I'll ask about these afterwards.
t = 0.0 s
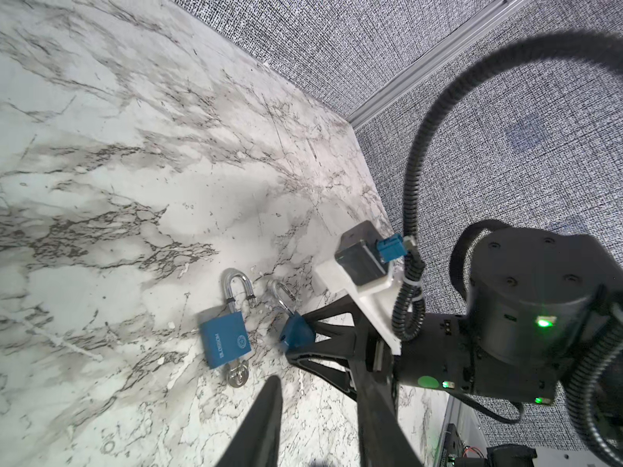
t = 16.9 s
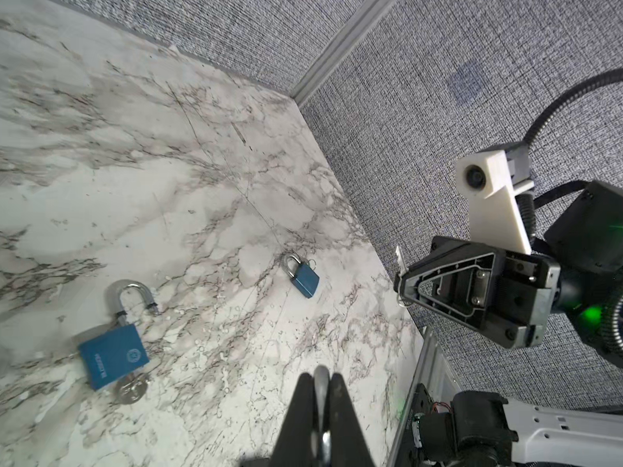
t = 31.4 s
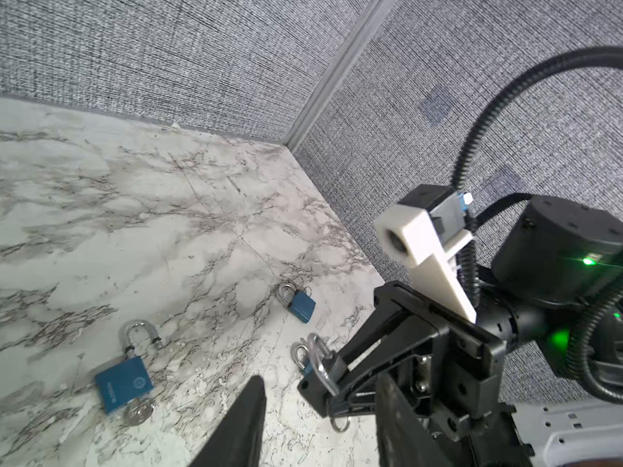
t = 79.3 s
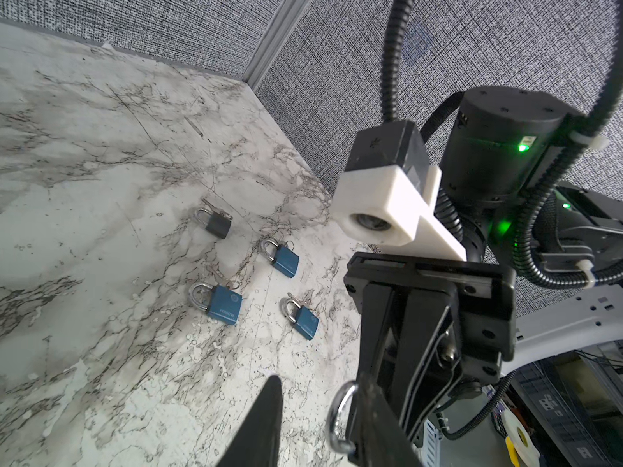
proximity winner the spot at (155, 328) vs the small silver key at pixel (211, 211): spot at (155, 328)
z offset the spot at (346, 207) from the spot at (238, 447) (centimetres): 5.3
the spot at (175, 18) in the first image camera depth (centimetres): 34.2
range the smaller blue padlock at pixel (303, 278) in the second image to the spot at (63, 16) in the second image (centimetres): 43.0
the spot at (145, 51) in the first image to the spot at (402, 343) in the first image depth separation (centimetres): 7.9
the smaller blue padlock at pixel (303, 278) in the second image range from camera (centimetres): 40.6
